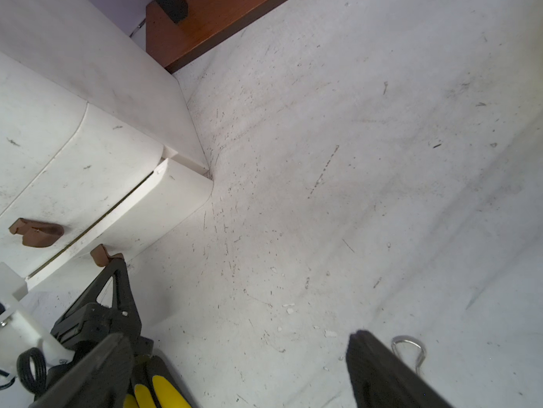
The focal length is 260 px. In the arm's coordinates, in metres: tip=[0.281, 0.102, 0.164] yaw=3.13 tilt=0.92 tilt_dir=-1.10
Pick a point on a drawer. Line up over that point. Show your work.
Drawer: pixel (109, 155)
Going straight down, the gripper lands at: (330, 315)
Error right in the picture ~ -0.132 m
Error up in the picture ~ 0.115 m
Picture right, in the arm's axes = (cos(yaw), sin(yaw)) = (cos(3.13), sin(3.13)) = (-1.000, 0.012)
Picture up, in the arm's axes = (-sin(yaw), cos(yaw)) = (-0.012, -1.000)
Move = error right * picture right + error up * picture up = -0.132 * (-1.000, 0.012) + 0.115 * (-0.012, -1.000) = (0.131, -0.117) m
Target = tip + move = (0.281, 0.102) + (0.131, -0.117) = (0.412, -0.015) m
Length of the move = sqrt(0.131**2 + (-0.117)**2) = 0.176 m
Lined up before moving (within 0.02 m)? 0.176 >= 0.02, so no
